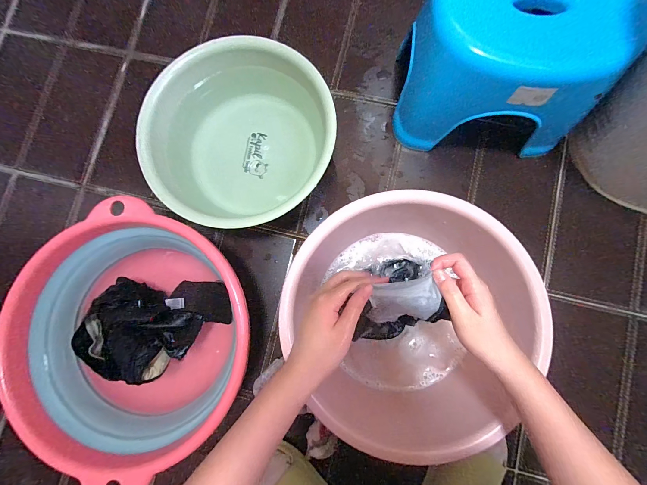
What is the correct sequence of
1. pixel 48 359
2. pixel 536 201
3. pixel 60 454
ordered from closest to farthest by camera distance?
pixel 60 454 → pixel 48 359 → pixel 536 201

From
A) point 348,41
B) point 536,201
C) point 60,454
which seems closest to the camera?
point 60,454

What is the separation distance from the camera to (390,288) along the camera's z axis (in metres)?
0.293

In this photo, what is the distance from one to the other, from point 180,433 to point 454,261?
44.1cm

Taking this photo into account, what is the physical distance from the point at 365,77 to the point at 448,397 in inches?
23.81

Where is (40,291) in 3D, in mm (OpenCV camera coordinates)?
(-445, 77, 438)

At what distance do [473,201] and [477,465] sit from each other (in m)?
0.441

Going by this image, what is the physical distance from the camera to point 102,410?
43.0cm

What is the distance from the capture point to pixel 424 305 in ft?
0.980

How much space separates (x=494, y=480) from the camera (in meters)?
0.436

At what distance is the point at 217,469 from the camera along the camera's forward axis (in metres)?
0.243

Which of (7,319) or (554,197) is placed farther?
(554,197)

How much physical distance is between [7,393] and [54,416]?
6.9 centimetres

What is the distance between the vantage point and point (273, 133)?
20.73 inches

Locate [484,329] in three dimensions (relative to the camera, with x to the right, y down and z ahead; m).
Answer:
(0.159, 0.085, 0.274)

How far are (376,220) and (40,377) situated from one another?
0.587 m

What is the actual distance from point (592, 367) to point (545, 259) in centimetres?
23.1

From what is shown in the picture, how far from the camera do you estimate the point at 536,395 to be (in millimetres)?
258

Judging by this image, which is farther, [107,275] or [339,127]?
[339,127]

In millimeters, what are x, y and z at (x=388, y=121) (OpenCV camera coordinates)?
(130, -242, 556)

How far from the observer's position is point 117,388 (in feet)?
1.563

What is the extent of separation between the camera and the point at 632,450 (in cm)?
46.2
